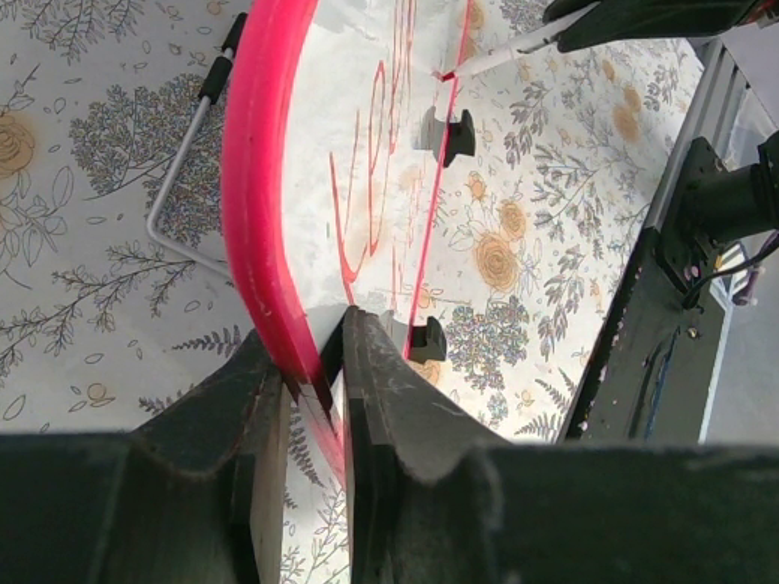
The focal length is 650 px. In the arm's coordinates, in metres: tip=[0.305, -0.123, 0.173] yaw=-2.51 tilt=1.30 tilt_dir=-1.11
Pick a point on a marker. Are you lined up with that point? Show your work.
Marker: pixel (543, 36)
Going straight down, the gripper lands at: (122, 405)
Offset right in the picture ≈ 0.141 m
Offset up in the picture ≈ 0.169 m
Picture right, in the arm's axes = (cos(yaw), sin(yaw)) = (cos(-2.51), sin(-2.51)) = (-0.807, -0.590)
Picture up, in the arm's axes = (-sin(yaw), cos(yaw)) = (0.590, -0.807)
Move = offset right × picture right + offset up × picture up = 0.141 × (-0.807, -0.590) + 0.169 × (0.590, -0.807) = (-0.014, -0.220) m
New position = tip + move = (0.305, -0.123) + (-0.014, -0.220) = (0.291, -0.343) m
Length of the move = √((-0.014)² + (-0.220)²) = 0.220 m
Lined up (within 0.02 m)? 0.220 ≥ 0.02, so no
